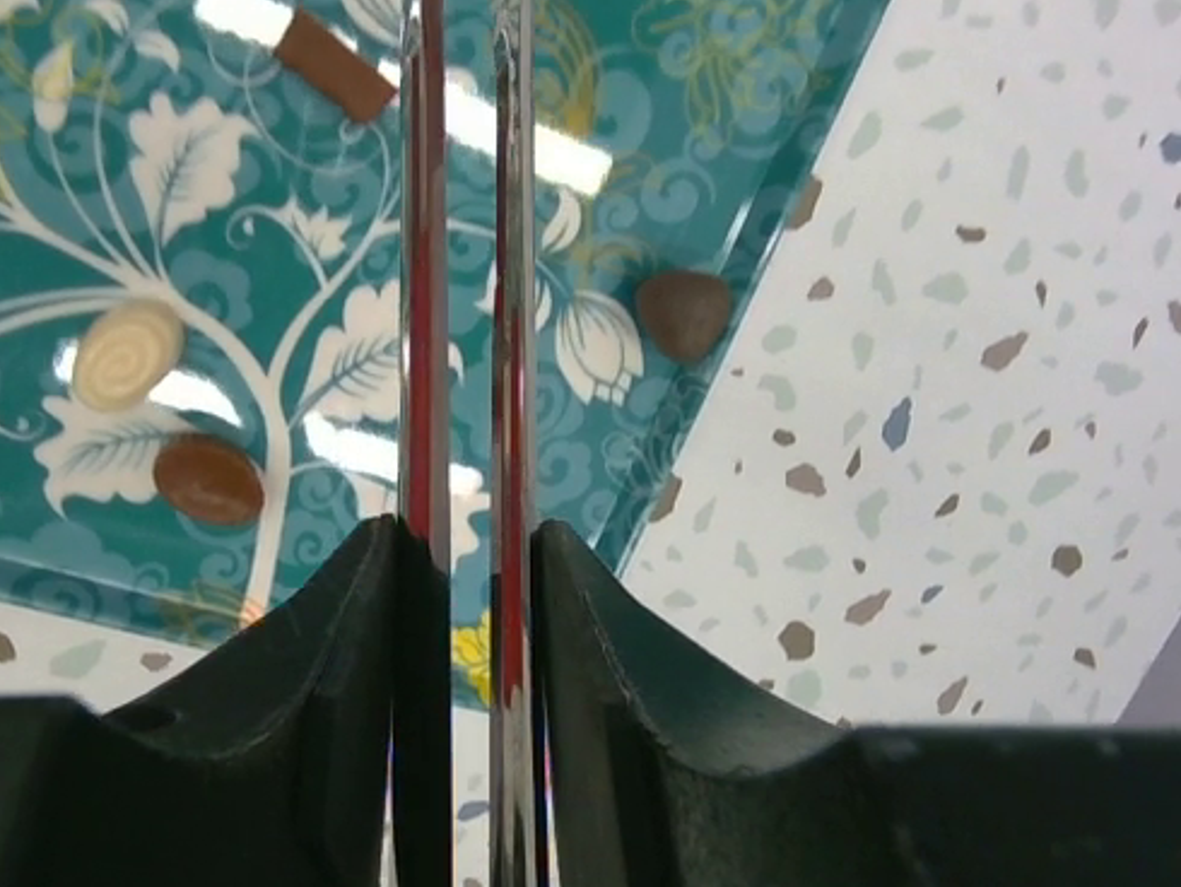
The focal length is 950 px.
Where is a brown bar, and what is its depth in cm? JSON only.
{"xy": [326, 63], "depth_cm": 26.6}
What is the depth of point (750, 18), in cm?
31.1
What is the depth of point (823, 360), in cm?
36.3
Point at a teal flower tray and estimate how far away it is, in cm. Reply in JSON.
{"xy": [97, 138], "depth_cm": 27.5}
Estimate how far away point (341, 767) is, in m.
0.082
